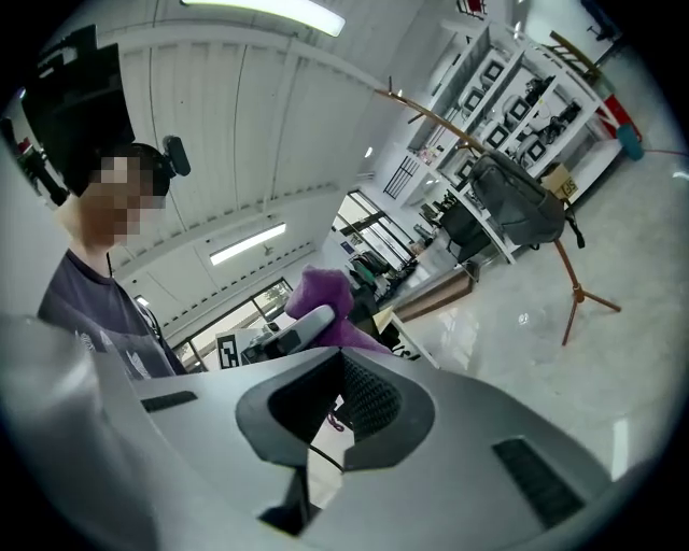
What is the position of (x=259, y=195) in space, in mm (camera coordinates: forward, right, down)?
(2064, -1179, -1111)

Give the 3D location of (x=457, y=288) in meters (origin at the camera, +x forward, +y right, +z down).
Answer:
(2.070, 1.663, 0.237)

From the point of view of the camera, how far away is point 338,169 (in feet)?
9.319

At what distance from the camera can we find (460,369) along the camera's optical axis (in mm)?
1140

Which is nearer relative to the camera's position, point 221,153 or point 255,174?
point 221,153

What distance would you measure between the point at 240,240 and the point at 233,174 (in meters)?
0.869

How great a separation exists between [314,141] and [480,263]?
3.136m

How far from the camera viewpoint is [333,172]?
9.202 ft

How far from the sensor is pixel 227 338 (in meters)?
0.187

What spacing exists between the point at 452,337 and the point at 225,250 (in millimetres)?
2990

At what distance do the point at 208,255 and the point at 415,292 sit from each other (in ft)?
12.531

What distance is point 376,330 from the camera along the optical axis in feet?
3.417

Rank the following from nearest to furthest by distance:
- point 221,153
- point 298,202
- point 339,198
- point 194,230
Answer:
point 221,153, point 194,230, point 298,202, point 339,198

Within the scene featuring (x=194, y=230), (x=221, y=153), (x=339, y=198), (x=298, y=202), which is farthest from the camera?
(x=339, y=198)

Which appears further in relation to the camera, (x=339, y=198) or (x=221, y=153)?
(x=339, y=198)

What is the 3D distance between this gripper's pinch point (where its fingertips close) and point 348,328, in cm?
9.8

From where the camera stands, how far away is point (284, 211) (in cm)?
276.2

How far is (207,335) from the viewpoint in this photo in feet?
9.656

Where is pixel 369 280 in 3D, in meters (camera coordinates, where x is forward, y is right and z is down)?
(4.390, 0.751, 0.211)

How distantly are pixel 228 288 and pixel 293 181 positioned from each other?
2706mm

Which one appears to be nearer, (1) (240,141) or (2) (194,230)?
(1) (240,141)

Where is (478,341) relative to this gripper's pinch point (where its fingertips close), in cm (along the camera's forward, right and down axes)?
(109.4, 128.9, 59.8)

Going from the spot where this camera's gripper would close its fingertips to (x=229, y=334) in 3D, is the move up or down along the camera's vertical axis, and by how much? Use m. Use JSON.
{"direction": "down", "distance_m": 0.031}

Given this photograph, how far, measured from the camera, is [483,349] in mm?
1083

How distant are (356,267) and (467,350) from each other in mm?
3474

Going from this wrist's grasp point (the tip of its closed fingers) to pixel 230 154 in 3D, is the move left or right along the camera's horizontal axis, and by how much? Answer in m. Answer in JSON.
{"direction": "left", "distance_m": 1.176}

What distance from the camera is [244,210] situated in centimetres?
203.0
